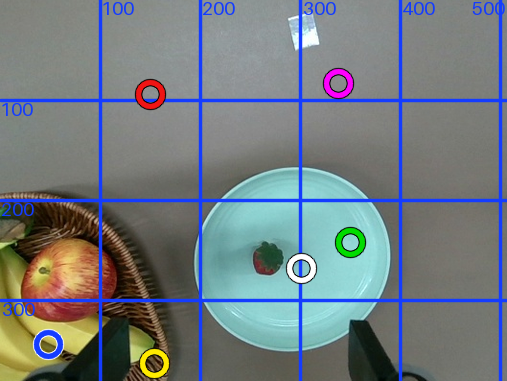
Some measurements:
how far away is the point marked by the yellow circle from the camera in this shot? approximately 39.2 centimeters
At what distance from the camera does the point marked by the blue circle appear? approximately 36.7 centimeters
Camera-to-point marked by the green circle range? approximately 38.5 centimeters
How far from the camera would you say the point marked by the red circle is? approximately 35.6 centimeters
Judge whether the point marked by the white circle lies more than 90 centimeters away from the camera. no
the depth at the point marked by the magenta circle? approximately 35.7 centimeters
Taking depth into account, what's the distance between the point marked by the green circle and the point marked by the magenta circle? approximately 16.1 centimeters
